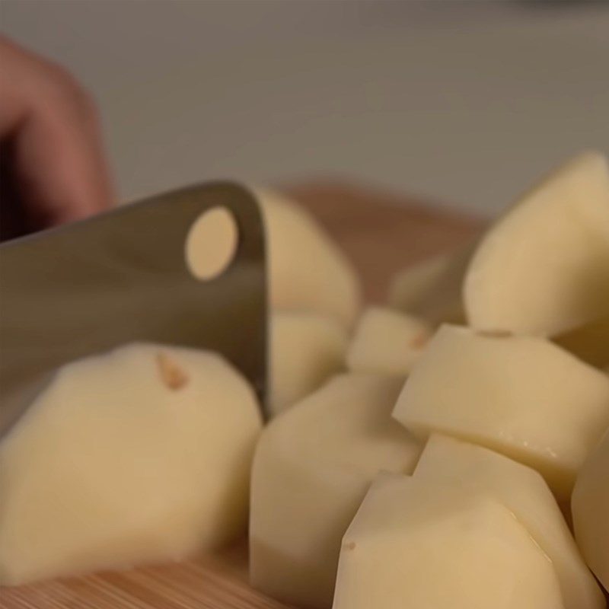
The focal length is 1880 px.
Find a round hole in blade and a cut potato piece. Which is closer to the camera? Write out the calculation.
Round hole in blade: at (212, 243), depth ≈ 36.9 cm
Cut potato piece: at (306, 262), depth ≈ 44.2 cm
Depths: 36.9 < 44.2
Answer: round hole in blade
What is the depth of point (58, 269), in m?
0.35
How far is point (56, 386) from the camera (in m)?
0.35
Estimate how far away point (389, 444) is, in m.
0.34
